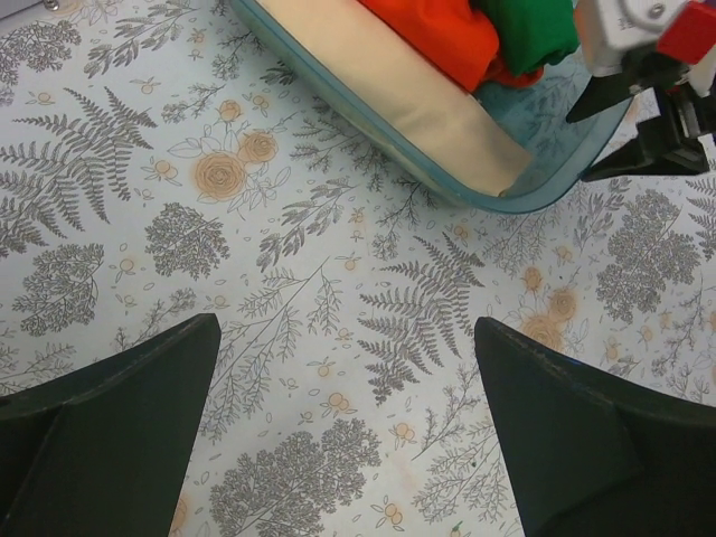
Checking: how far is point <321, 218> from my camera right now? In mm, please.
365 mm
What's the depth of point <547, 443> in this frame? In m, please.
0.095 m
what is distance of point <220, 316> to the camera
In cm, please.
33.4 cm
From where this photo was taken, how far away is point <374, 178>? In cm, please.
38.3 cm
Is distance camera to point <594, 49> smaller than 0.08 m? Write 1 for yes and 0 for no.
0
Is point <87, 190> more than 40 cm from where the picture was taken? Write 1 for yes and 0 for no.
0
